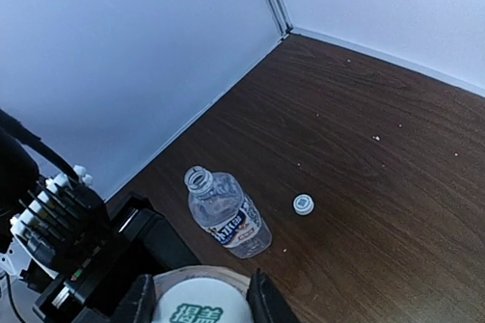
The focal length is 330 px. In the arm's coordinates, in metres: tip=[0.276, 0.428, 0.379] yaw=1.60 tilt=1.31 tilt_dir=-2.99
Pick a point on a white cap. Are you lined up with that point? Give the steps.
White cap: at (203, 312)
Spot straight below the gripper: (201, 291)
Error right in the image ≈ 0.003 m
Error up in the image ≈ -0.009 m
Image right, in the arm's axes = (cos(yaw), sin(yaw)) = (cos(1.60), sin(1.60)) = (-0.029, 1.000)
Image up, in the arm's axes = (-sin(yaw), cos(yaw)) = (-1.000, -0.029)
Move = error right × image right + error up × image up = 0.003 × (-0.029, 1.000) + (-0.009) × (-1.000, -0.029) = (0.009, 0.003) m
New position = tip + move = (0.276, 0.428) + (0.009, 0.003) = (0.285, 0.431) m
Distance to move = √(0.009² + 0.003²) = 0.009 m
Lined up (within 0.02 m)? 0.009 < 0.02, so yes
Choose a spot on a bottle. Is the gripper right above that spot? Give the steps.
Bottle: at (223, 209)
Spot straight below the gripper: (201, 291)
Error right in the image ≈ -0.074 m, ignoring height (the point only appears right of the landing spot because of the viewpoint)
Error up in the image ≈ 0.176 m
Image right, in the arm's axes = (cos(yaw), sin(yaw)) = (cos(1.60), sin(1.60)) = (-0.029, 1.000)
Image up, in the arm's axes = (-sin(yaw), cos(yaw)) = (-1.000, -0.029)
Move = error right × image right + error up × image up = -0.074 × (-0.029, 1.000) + 0.176 × (-1.000, -0.029) = (-0.174, -0.079) m
New position = tip + move = (0.276, 0.428) + (-0.174, -0.079) = (0.102, 0.349) m
Distance to move = √((-0.174)² + (-0.079)²) = 0.191 m
Lined up (within 0.02 m)? 0.191 ≥ 0.02, so no
